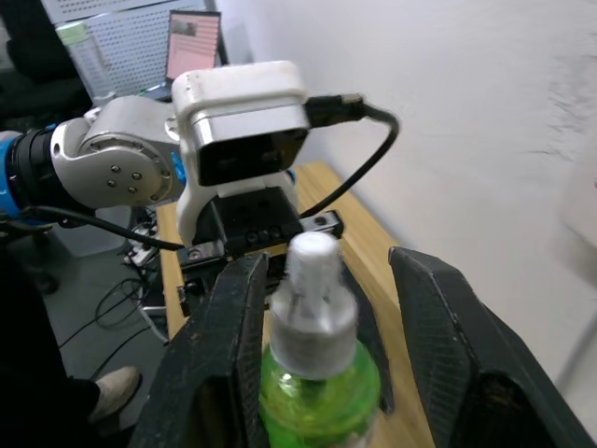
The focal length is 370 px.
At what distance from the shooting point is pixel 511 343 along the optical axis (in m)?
0.063

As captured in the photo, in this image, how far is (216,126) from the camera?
0.401 ft

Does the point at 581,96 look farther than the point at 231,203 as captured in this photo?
Yes

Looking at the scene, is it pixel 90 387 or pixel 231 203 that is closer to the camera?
pixel 231 203

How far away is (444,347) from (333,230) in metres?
0.128

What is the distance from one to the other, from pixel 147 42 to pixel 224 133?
3.512ft

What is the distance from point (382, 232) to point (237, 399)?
0.414 meters

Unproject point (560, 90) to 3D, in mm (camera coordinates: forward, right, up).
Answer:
(239, 173, 89)

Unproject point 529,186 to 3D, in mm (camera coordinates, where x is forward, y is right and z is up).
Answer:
(260, 165, 27)

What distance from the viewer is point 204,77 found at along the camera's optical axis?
125 millimetres

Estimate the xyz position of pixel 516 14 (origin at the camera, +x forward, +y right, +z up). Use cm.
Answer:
(25.1, 15.1, 14.7)

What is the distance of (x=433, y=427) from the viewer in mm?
73

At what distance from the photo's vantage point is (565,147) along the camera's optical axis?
229 mm

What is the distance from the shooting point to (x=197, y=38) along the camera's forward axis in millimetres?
895

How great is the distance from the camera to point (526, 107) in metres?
0.263

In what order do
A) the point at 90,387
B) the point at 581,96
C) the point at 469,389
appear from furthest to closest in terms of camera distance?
the point at 90,387
the point at 581,96
the point at 469,389

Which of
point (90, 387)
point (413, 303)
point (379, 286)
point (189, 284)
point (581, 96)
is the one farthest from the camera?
point (90, 387)

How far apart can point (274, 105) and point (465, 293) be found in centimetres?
9.0

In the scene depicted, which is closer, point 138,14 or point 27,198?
point 27,198

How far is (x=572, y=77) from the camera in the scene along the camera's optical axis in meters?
0.229

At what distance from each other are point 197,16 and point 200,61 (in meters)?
0.107

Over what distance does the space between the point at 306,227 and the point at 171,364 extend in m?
0.129

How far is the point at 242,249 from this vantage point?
15.8 centimetres
